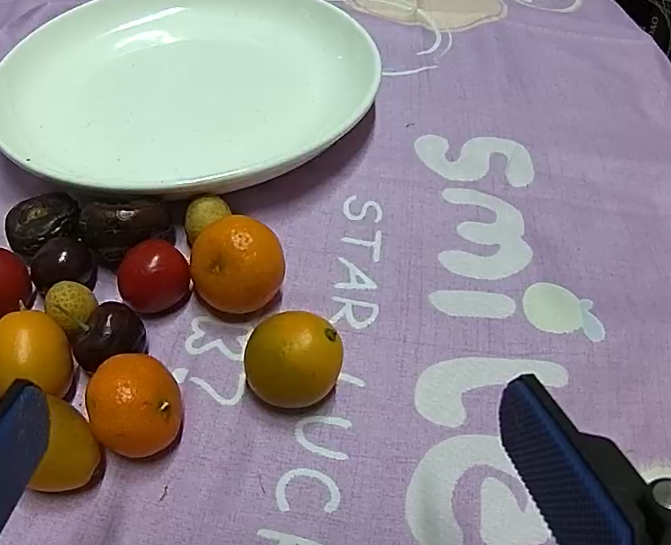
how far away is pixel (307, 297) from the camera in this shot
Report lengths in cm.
24.0 centimeters
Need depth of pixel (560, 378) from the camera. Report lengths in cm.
21.6 centimeters
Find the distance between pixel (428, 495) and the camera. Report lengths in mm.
184 millimeters
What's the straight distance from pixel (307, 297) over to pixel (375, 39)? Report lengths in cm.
26.0 centimeters
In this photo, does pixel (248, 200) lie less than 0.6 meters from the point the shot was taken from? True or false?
true
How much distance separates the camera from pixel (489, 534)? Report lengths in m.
0.174 meters
